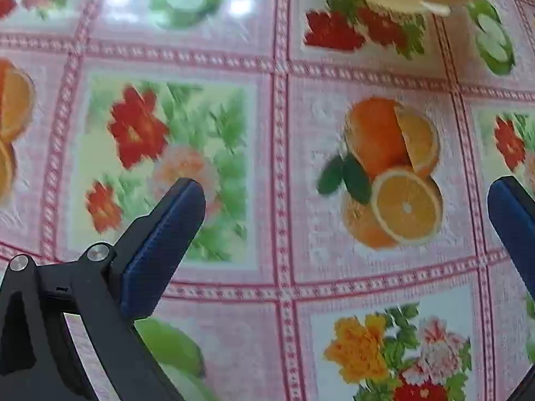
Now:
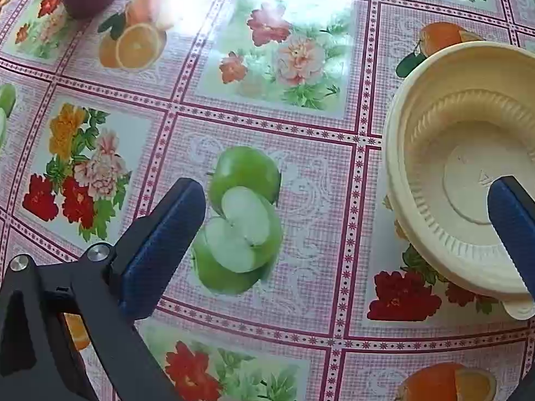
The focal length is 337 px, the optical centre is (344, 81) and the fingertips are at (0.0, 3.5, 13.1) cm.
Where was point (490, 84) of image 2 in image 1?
out of view
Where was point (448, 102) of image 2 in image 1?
out of view
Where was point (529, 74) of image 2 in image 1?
out of view
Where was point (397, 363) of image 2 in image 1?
[338, 90]
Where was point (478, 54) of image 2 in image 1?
out of view
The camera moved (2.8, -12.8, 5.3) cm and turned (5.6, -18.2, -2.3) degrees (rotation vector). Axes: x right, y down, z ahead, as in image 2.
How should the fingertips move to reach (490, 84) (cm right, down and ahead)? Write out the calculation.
Same point in image 1: out of view, so can't triangulate
Estimated depth ≈ 20.2 cm
Right of the camera ≈ 9.3 cm
Down from the camera ≈ 0.2 cm
Offset = (right, down, depth) − fingertips = (9.3, 0.2, 20.2) − (0.0, 3.5, 13.1) = (9.3, -3.3, 7.1) cm
Is that point where the fingertips would close? no
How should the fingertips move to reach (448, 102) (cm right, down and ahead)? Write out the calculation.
Same point in image 1: out of view, so can't triangulate
Estimated depth ≈ 20.2 cm
Right of the camera ≈ 6.4 cm
Down from the camera ≈ 1.3 cm
Offset = (right, down, depth) − fingertips = (6.4, 1.3, 20.2) − (0.0, 3.5, 13.1) = (6.4, -2.2, 7.1) cm
Is that point where the fingertips would close? no
